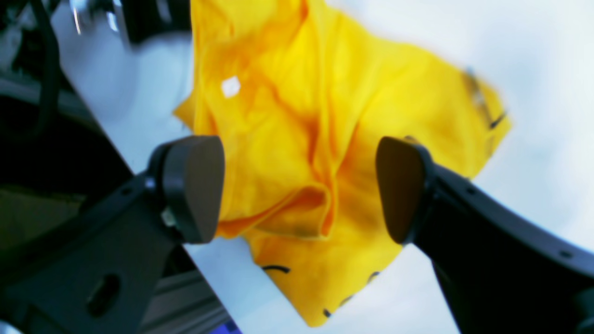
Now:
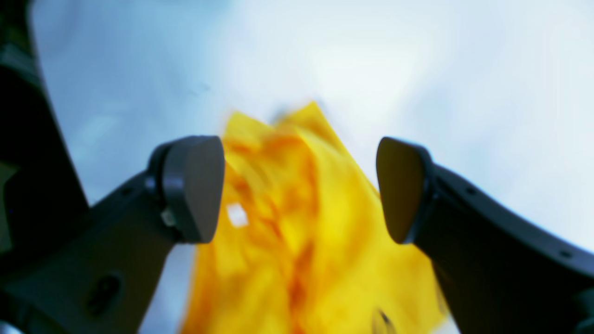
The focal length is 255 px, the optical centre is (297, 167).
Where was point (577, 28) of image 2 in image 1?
out of view
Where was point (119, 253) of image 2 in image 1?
on the gripper
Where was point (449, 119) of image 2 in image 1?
out of view
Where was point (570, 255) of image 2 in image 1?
on the gripper
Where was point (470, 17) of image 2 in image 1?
out of view
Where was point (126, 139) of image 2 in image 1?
[147, 103]
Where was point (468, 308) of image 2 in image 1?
on the gripper
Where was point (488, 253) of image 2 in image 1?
on the gripper
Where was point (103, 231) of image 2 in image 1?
on the gripper
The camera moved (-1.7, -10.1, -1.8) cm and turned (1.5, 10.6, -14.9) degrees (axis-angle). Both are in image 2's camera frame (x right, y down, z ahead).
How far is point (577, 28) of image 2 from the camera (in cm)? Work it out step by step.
In image 1: out of view, so can't triangulate
Estimated depth ≈ 26.5 cm
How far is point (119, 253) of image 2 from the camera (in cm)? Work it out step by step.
In image 1: it moves with the camera, so can't triangulate
Estimated depth ≈ 5.9 cm
